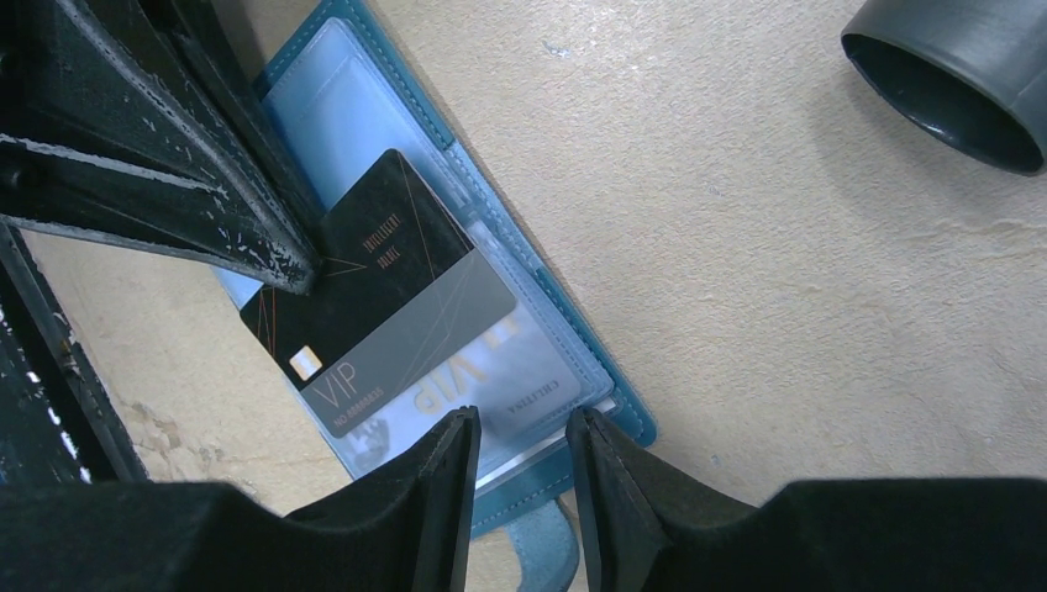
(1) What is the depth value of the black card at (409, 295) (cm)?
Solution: Around 15.4 centimetres.
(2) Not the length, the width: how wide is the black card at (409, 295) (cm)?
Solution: Around 5.2 centimetres, I'd say.
